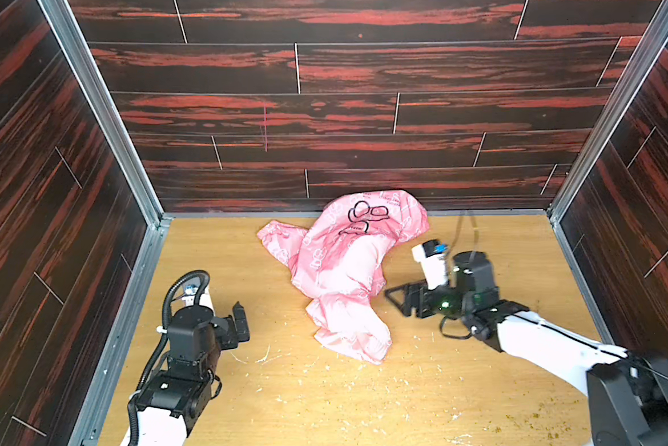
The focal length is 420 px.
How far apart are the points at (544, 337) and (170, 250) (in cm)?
94.9
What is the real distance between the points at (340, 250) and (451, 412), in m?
0.43
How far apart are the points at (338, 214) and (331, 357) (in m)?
0.40
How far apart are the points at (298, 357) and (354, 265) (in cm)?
25.0
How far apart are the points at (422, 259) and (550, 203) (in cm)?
65.4
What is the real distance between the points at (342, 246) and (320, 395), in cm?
34.8
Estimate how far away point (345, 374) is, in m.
0.92
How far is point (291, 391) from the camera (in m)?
0.90
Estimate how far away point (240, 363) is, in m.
0.94
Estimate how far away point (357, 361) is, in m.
0.94
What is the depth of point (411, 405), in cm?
88.0
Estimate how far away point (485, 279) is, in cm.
70.2
